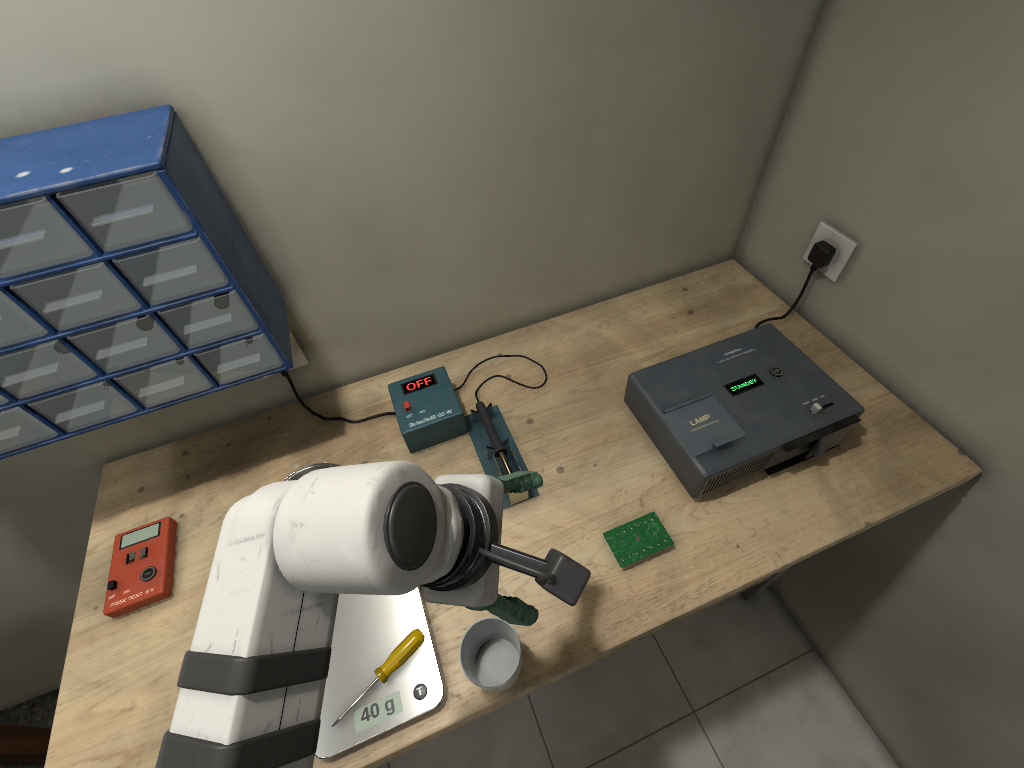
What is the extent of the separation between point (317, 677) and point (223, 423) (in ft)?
2.658

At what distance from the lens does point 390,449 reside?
0.854 metres

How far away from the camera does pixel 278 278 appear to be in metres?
0.747

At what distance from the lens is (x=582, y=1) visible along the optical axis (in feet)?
2.057

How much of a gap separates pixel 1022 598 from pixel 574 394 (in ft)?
2.613

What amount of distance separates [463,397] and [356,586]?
700 mm

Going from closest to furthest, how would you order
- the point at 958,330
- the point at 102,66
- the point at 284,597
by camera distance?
the point at 284,597 → the point at 102,66 → the point at 958,330

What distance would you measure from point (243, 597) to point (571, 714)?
4.424 ft

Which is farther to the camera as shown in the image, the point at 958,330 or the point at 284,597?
the point at 958,330

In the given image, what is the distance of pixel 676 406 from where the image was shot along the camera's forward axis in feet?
2.483

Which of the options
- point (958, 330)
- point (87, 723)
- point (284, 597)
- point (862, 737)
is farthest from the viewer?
point (862, 737)

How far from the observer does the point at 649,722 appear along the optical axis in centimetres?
126.1

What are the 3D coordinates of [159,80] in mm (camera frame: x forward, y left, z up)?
(529, 395, 340)

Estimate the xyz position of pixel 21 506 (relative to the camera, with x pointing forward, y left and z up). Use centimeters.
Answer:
(88.0, 91.5, -22.8)

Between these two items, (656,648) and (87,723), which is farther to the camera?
(656,648)

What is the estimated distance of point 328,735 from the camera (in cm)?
57.9

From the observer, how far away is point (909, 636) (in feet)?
3.317

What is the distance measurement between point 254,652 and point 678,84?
90.3 cm

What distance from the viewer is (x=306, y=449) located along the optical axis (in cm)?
86.7

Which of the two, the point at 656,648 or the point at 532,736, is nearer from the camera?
the point at 532,736

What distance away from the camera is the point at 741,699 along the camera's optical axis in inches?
50.36

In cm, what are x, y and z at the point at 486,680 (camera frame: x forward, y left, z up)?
(61.7, 3.3, -38.8)

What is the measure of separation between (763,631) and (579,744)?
0.616m
